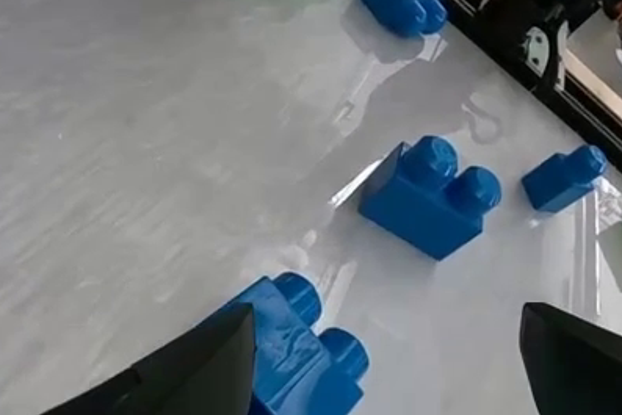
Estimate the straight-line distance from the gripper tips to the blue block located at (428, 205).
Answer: 184 mm.
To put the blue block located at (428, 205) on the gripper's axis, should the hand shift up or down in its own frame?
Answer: Down.
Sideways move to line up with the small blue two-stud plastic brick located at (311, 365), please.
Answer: 21 mm to the left.
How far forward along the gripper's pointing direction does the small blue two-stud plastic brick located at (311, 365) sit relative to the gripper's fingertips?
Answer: 75 mm.
